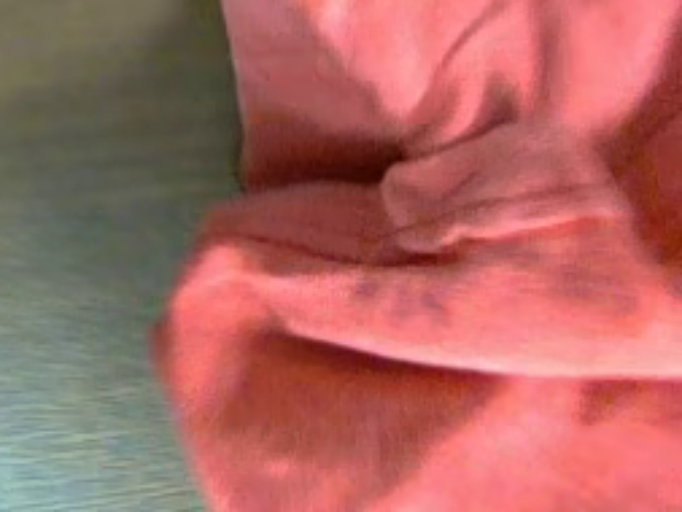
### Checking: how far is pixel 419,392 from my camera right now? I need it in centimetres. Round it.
17

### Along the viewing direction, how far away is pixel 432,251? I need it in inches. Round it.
7

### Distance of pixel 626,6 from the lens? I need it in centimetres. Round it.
19

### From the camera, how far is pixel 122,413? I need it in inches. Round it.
9

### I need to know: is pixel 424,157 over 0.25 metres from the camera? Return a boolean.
false

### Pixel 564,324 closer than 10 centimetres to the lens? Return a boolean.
false

